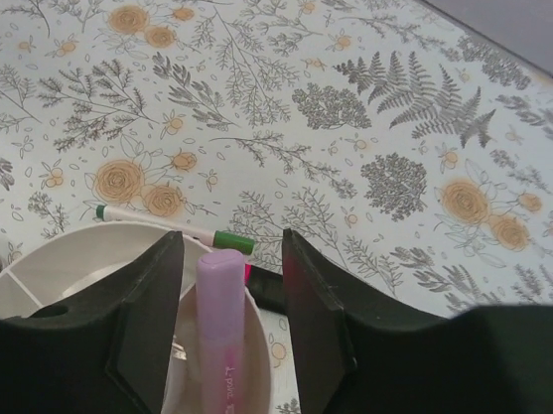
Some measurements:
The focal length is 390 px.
1. Looking at this frame, how far are the fingertips from the pale pink pen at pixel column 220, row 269 in cm? A rough figure will do. Write numbers in words.
Three centimetres
